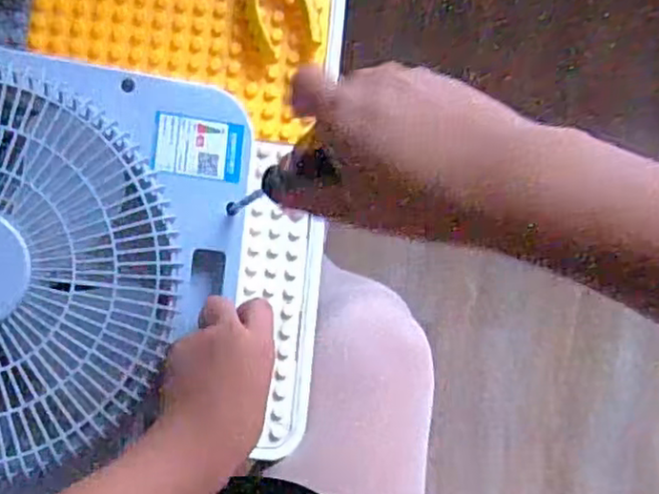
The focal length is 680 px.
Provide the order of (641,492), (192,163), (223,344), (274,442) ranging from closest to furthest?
(223,344)
(192,163)
(274,442)
(641,492)

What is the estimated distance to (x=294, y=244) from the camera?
22.05 inches

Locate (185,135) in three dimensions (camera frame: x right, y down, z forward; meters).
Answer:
(-0.106, -0.080, 0.485)

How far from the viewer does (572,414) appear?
1.07 meters

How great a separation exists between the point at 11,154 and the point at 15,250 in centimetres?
5.9

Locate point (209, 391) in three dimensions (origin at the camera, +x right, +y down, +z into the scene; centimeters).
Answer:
(-7.6, 9.1, 41.4)

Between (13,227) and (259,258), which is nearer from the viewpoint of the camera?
(13,227)

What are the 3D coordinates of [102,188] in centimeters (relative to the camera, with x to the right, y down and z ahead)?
(-14.0, -3.6, 40.2)

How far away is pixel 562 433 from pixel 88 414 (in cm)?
85.3

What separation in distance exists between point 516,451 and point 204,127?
787 mm

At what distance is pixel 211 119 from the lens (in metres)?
0.49

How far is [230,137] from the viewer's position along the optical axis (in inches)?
19.62

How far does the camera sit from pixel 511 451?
107.1cm

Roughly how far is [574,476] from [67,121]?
934mm

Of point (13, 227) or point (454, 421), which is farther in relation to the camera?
point (454, 421)

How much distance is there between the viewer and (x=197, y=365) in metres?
0.42

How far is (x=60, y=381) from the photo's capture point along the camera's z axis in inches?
14.96

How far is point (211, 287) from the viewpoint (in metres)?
0.48

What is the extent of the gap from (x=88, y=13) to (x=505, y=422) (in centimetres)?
83.3

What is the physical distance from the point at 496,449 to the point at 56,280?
84.1cm

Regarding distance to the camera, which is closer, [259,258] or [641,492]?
[259,258]

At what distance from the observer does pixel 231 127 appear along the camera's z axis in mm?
500

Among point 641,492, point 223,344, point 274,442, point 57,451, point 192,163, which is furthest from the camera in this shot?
point 641,492
